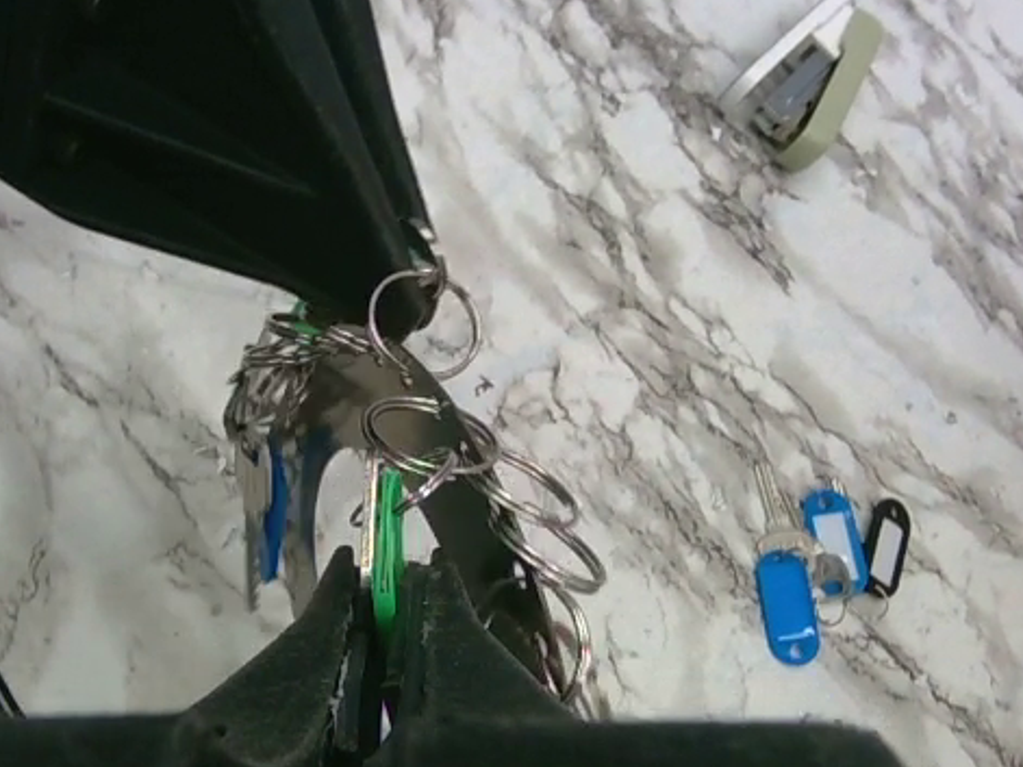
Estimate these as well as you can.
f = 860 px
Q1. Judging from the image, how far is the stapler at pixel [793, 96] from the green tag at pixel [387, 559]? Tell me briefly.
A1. I get 405mm.

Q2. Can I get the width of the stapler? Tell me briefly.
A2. Around 49mm across.

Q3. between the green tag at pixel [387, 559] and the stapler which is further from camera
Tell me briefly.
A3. It's the stapler.

